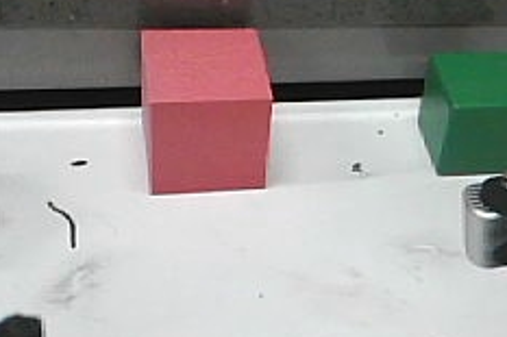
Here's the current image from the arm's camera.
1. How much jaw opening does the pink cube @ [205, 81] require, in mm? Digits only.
60
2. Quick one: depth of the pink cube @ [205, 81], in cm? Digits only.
52.1
